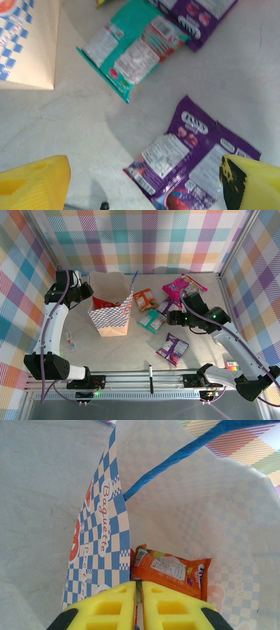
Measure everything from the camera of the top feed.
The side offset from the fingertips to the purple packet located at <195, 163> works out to 7.3 cm to the right.
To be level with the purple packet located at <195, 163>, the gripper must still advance 13.9 cm.
